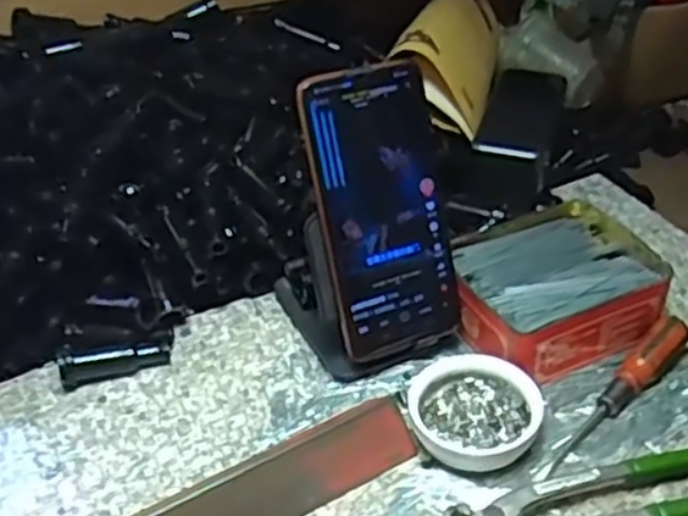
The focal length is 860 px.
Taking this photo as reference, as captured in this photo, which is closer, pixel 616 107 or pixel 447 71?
pixel 447 71

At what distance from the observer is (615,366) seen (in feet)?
1.733

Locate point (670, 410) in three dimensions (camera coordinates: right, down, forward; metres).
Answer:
(0.193, 0.090, 0.503)

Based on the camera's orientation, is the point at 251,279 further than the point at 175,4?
No

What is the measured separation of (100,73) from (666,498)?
479 millimetres

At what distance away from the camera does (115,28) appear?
68.5cm

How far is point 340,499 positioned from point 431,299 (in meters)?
0.138

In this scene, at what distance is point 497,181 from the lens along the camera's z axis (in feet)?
2.138

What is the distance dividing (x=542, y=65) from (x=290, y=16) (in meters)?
0.238

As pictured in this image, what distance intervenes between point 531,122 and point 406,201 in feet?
0.720

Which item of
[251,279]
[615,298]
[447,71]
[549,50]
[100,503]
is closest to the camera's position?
[100,503]

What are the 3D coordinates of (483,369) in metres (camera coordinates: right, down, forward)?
(0.083, 0.066, 0.506)

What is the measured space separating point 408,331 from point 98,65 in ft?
1.025

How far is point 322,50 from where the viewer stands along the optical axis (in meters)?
0.730

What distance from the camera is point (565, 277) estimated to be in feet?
1.805

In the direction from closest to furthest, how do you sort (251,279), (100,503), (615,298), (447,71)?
1. (100,503)
2. (615,298)
3. (251,279)
4. (447,71)

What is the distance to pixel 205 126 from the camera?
2.140 feet

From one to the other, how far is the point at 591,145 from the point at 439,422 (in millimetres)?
389

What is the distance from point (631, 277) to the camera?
0.548m

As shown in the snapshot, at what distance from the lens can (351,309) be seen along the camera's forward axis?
1.683ft

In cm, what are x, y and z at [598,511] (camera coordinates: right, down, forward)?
(13.5, 13.5, 45.1)

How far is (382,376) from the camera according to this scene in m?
0.538

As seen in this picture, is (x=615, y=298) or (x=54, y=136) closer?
(x=615, y=298)
